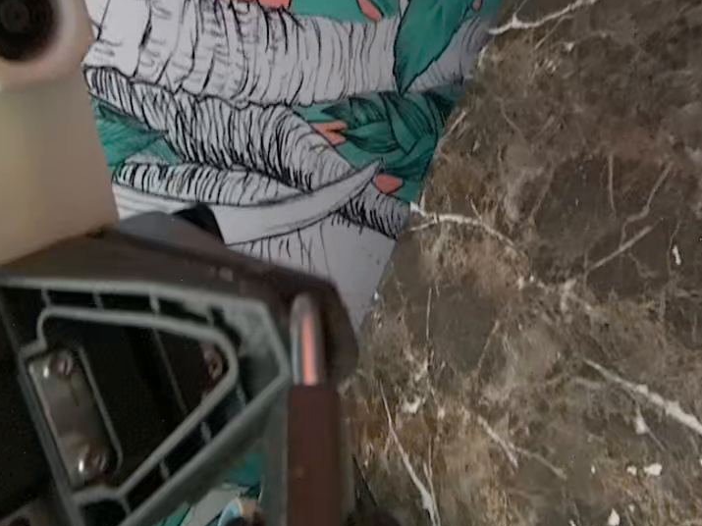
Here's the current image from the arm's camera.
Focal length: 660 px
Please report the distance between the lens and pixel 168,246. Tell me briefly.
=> 14.2 cm, roughly.
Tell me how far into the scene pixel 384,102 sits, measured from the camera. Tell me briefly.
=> Looks like 63.5 cm.
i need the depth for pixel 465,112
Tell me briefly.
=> I'd estimate 57.1 cm.
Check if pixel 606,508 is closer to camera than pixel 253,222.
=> yep
